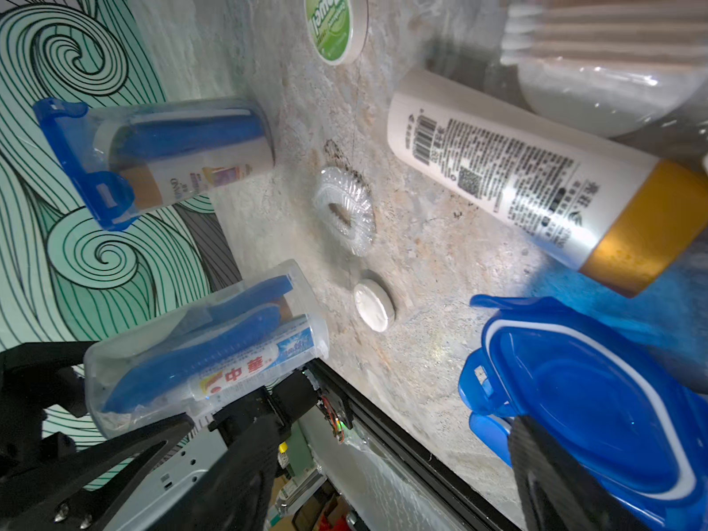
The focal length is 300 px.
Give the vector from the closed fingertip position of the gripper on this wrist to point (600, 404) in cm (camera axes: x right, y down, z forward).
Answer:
(9.3, 0.5, 2.1)

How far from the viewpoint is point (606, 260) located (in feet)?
0.295

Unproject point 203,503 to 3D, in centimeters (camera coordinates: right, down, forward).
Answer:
(-3.3, 5.0, 7.2)

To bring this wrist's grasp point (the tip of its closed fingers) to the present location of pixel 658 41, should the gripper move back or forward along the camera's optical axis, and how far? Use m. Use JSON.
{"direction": "back", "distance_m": 0.020}

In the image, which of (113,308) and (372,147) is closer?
(372,147)

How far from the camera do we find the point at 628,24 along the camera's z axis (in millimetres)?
78

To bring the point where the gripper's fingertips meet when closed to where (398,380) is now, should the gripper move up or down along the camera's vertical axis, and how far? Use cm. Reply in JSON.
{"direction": "down", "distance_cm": 5.5}

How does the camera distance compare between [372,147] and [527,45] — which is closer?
[527,45]

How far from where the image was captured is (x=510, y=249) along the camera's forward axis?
0.141 meters

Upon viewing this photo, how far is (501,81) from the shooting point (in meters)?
0.114

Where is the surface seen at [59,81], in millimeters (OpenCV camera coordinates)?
(-453, -267, 516)

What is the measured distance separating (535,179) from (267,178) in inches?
12.15

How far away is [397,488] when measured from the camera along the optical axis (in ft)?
1.347

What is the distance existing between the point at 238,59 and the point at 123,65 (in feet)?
1.303

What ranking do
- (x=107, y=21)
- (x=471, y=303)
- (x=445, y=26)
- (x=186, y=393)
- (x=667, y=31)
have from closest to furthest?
(x=667, y=31) → (x=445, y=26) → (x=471, y=303) → (x=186, y=393) → (x=107, y=21)

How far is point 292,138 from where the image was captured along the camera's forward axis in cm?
27.3

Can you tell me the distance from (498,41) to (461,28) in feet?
0.065

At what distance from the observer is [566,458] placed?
70mm

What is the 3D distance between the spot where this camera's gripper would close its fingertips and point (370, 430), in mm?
348

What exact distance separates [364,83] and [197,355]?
7.81 inches

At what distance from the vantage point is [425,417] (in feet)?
0.905

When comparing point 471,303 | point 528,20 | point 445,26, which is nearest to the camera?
point 528,20

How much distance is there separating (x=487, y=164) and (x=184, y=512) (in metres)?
0.128

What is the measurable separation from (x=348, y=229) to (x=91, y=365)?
192mm

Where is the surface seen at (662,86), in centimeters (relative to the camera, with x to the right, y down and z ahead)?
(9.2, -5.0, 7.8)

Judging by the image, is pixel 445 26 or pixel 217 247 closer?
pixel 445 26

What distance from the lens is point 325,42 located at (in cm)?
18.6
